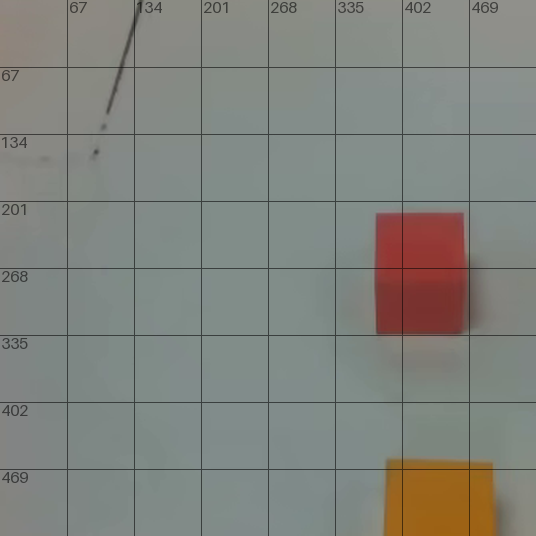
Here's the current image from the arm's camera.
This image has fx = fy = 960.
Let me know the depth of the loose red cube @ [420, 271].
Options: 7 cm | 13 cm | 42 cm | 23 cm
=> 42 cm
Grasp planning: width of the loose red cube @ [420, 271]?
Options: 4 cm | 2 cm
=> 4 cm
